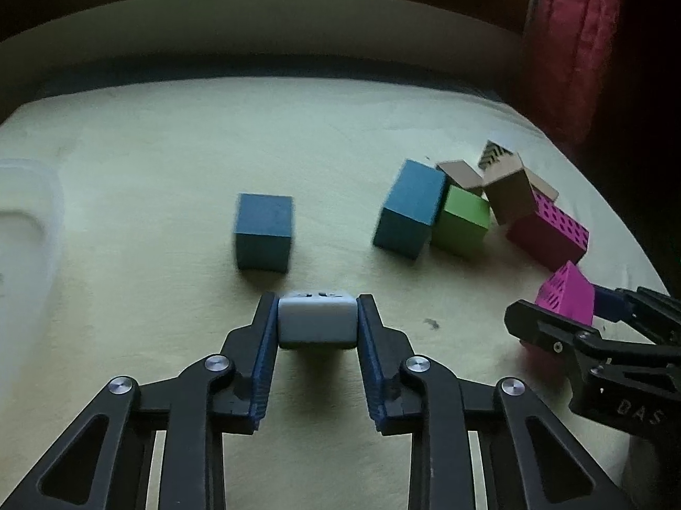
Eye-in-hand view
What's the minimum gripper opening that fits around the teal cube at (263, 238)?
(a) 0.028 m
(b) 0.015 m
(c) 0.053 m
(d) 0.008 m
a

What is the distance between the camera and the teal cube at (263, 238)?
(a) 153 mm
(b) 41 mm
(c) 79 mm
a

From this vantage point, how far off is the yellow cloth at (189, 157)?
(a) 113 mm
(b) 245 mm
b

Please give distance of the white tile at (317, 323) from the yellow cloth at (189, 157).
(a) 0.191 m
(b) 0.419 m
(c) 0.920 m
a

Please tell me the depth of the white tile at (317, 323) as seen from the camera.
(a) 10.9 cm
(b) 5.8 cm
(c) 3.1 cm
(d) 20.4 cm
a

